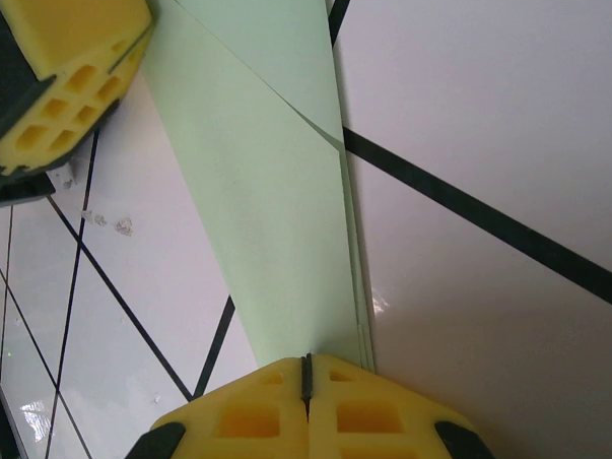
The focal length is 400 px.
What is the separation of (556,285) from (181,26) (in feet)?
0.382

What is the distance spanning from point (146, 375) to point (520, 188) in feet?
0.474

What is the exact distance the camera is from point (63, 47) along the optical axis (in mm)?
98

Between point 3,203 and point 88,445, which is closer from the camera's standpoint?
point 3,203

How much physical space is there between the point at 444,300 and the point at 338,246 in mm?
25

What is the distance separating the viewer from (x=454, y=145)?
2.79 inches

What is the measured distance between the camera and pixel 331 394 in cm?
7.2

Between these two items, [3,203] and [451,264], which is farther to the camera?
[3,203]

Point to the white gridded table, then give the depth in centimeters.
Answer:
(483,118), 6.7 centimeters

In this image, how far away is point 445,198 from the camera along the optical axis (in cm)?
7.3

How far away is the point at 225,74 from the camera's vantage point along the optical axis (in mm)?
107

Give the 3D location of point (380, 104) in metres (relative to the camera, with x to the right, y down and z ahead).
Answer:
(0.015, -0.025, 0.079)

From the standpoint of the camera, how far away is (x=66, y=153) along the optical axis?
0.138 meters

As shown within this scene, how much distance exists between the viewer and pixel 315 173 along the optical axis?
9.1 centimetres

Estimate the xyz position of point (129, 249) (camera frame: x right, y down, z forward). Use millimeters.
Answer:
(-68, 8, 153)

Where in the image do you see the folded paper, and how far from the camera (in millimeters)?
[271,218], 101 millimeters

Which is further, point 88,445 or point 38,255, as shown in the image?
point 38,255

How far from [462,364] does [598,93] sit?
0.159 feet

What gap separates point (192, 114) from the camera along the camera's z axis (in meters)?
0.119
